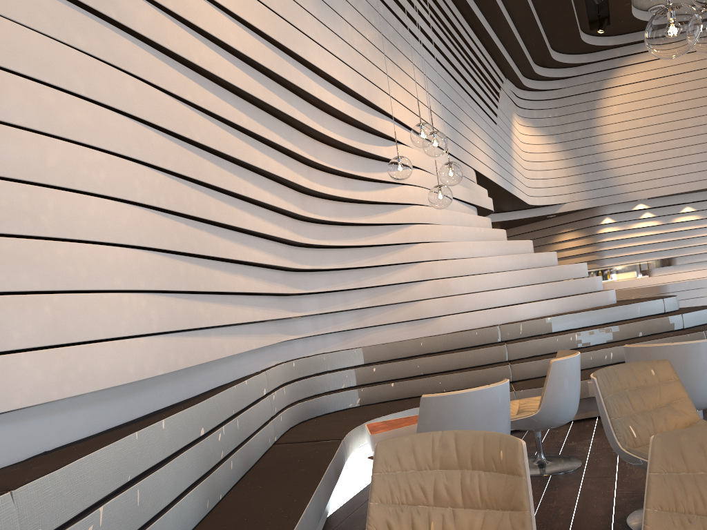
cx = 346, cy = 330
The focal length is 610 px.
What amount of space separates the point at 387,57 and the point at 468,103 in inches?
122

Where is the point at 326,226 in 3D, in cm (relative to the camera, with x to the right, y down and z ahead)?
(-16, -86, 497)

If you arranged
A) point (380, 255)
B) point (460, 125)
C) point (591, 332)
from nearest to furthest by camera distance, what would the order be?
1. point (380, 255)
2. point (591, 332)
3. point (460, 125)

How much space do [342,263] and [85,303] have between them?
128 inches

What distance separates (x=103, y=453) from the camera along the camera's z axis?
2.03m

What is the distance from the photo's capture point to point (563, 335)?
604 cm

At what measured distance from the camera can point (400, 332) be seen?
5.74 m

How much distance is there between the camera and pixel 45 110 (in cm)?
208

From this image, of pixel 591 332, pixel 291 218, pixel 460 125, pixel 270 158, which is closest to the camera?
pixel 270 158

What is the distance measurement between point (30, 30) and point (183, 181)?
943 mm

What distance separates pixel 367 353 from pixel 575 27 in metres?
8.76

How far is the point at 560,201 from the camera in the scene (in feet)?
41.7

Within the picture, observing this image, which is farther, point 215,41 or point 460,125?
point 460,125

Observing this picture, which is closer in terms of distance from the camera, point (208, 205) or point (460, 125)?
point (208, 205)

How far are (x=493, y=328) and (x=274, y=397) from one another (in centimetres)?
253

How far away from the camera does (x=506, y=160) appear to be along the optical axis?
407 inches

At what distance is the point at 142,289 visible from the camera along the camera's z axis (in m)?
2.49

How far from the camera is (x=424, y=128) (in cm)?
408

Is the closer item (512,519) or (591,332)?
(512,519)

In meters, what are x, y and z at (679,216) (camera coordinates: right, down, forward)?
(7.09, -2.44, 12.97)

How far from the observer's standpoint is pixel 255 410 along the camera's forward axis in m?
3.95

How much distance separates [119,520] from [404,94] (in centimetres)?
477

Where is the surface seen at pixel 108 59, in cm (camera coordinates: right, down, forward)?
(-94, -107, 240)
